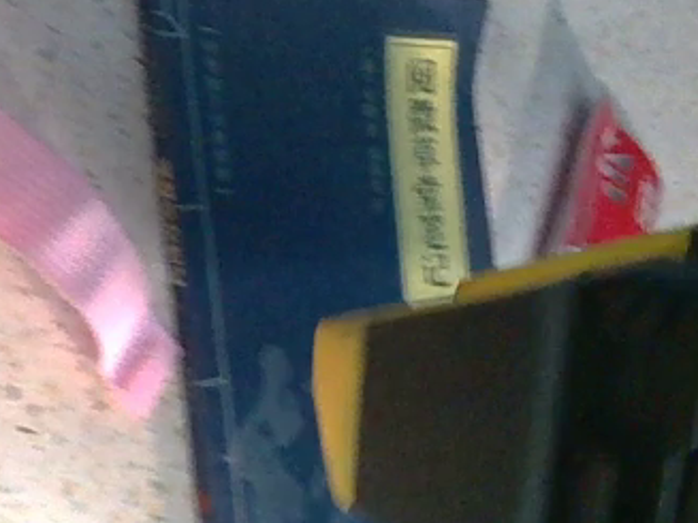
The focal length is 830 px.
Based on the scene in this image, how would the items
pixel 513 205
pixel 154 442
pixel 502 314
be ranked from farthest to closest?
pixel 513 205, pixel 154 442, pixel 502 314

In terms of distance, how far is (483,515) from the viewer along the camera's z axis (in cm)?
13.7

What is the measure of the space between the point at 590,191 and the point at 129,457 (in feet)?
0.778

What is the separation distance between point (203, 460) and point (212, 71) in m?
0.109

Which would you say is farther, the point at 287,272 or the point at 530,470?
the point at 287,272

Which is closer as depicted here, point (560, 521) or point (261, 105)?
point (560, 521)

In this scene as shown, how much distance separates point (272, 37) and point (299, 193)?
47 mm

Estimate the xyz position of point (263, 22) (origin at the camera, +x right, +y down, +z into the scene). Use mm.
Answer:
(-26, -71, 246)

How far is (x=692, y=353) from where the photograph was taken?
0.393ft

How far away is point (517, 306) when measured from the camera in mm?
128

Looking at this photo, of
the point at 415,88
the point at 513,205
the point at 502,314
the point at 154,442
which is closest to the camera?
the point at 502,314

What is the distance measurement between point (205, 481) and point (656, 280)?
14.6cm

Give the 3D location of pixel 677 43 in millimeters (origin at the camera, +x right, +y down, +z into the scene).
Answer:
(175, -117, 471)

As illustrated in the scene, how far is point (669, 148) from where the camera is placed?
0.455m

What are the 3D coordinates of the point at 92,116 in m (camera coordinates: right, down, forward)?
(-0.069, -0.039, 0.218)

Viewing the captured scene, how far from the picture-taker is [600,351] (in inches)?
5.11

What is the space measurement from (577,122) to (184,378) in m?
0.239

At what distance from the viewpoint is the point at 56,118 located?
210mm

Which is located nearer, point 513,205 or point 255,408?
point 255,408

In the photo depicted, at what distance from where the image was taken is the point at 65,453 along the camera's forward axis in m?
0.205

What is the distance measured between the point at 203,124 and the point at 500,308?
12.8cm

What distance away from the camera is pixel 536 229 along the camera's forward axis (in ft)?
1.191

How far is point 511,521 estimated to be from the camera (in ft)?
0.438
